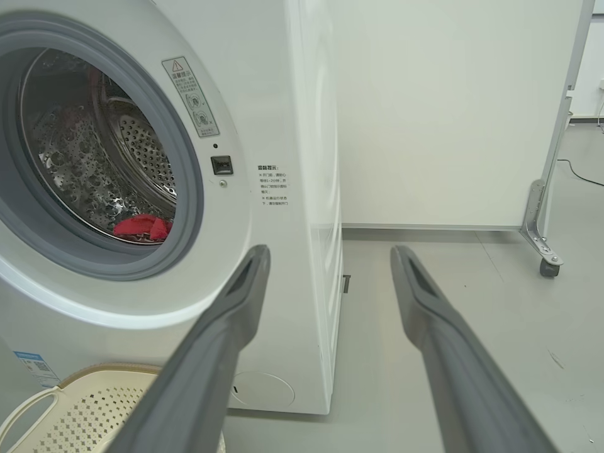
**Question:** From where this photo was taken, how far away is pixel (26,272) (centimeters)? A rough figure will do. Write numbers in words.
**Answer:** Forty-six centimetres

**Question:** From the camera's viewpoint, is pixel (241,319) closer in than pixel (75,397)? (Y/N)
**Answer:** Y

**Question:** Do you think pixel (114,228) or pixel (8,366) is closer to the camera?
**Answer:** Pixel (114,228)

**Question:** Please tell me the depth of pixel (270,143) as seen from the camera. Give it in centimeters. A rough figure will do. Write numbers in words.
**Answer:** Thirty centimetres

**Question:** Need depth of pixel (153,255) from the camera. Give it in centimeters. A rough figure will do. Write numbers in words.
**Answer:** Forty centimetres

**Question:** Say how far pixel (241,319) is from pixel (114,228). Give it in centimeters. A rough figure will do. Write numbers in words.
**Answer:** Forty-nine centimetres

